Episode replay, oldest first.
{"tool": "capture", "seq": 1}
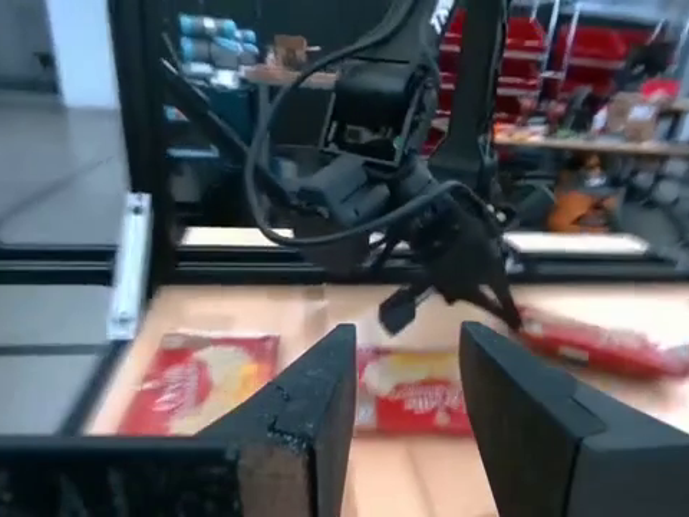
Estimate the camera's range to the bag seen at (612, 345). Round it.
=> Approx. 43 centimetres
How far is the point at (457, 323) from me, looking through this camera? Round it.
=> Approx. 48 centimetres
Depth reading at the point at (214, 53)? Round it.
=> Approx. 223 centimetres
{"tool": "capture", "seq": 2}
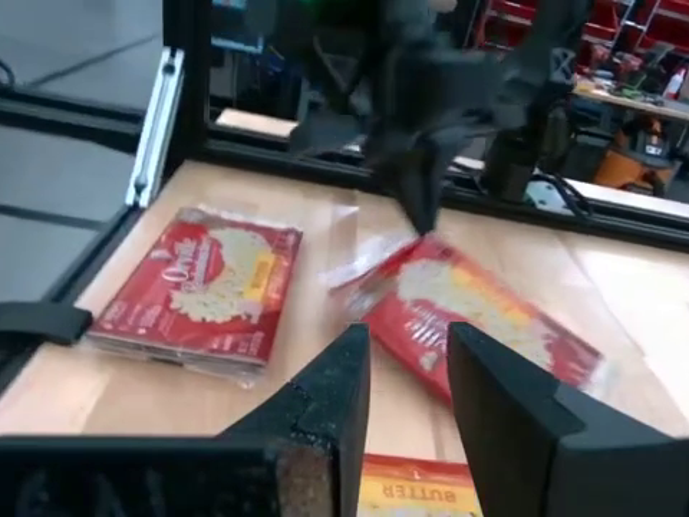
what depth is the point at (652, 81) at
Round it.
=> Approx. 285 centimetres
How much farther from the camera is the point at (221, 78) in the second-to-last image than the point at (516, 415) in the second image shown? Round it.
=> 222 centimetres
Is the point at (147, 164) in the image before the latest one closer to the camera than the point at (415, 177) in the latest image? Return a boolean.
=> False
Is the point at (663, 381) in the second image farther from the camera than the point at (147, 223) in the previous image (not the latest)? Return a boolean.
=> False
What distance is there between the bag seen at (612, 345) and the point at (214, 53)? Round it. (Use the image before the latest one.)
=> Approx. 226 centimetres
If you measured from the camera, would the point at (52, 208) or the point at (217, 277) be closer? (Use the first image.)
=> The point at (217, 277)
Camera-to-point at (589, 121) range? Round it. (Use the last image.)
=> Approx. 274 centimetres
